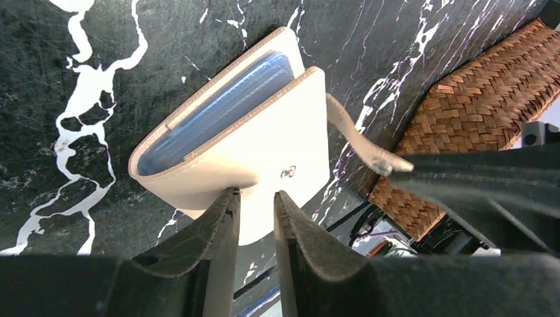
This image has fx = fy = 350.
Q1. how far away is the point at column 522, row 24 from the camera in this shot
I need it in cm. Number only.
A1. 42.6

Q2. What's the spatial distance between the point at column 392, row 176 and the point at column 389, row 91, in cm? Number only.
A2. 12.1

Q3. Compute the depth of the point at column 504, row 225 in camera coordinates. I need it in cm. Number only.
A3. 17.6

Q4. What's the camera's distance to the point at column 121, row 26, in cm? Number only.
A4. 8.7

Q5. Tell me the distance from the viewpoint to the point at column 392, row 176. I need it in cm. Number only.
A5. 15.3

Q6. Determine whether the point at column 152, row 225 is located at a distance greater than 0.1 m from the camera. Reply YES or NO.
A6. YES

